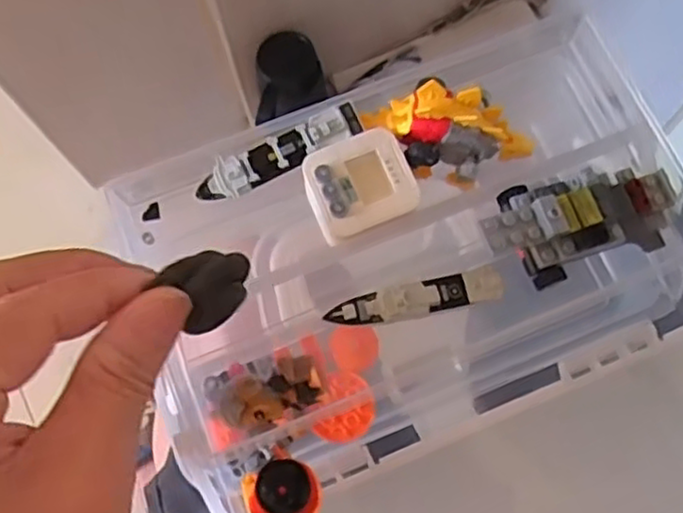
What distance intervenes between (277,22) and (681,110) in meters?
0.412

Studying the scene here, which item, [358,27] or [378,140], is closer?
[378,140]

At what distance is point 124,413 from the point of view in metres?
0.211

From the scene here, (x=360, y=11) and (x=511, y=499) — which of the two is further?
(x=360, y=11)

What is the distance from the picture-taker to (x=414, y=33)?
856 millimetres

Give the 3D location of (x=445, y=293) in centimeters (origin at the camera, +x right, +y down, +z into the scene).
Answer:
(4.3, 1.6, 29.4)

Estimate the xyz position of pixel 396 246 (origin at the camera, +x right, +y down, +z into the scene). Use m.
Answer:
(0.036, -0.007, 0.463)

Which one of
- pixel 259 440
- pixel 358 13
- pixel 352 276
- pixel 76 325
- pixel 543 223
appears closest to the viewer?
pixel 76 325

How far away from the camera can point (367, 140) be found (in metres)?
0.296

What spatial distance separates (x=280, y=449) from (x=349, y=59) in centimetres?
60.1

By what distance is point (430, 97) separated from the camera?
0.288 metres

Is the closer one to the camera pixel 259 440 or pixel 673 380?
pixel 259 440

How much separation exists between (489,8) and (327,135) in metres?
0.646

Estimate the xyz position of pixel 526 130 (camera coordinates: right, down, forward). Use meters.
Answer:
(0.114, -0.078, 0.434)

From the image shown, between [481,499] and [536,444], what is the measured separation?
0.196 feet

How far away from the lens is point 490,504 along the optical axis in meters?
0.486

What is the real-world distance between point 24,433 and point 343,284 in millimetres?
270

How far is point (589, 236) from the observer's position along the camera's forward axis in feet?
0.927

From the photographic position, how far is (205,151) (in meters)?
0.300

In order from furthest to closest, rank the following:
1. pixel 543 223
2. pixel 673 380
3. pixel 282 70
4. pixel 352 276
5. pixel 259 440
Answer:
pixel 282 70 → pixel 352 276 → pixel 673 380 → pixel 259 440 → pixel 543 223

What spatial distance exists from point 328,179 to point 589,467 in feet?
0.908

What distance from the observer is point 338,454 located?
1.073ft

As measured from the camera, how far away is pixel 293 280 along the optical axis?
0.401 meters
